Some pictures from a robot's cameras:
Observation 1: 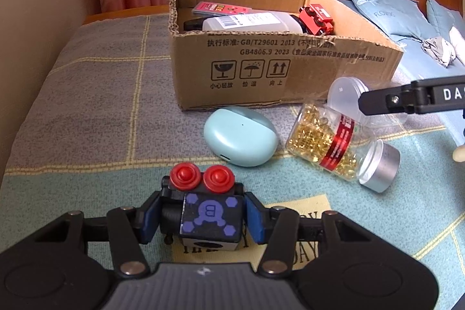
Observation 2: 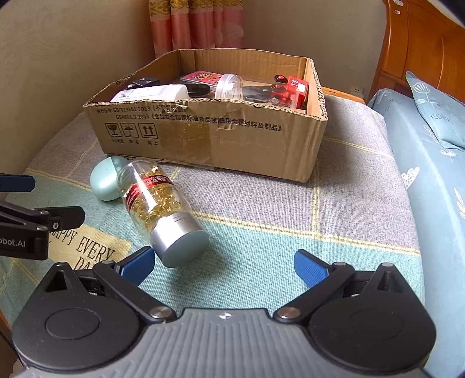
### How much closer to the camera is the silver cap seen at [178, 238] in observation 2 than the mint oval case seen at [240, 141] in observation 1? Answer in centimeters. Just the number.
4.1

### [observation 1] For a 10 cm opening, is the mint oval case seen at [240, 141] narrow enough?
Yes

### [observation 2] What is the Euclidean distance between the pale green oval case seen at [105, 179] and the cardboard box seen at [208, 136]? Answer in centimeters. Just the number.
11.2

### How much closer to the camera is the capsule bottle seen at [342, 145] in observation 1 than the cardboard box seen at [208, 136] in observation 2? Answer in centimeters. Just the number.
3.8

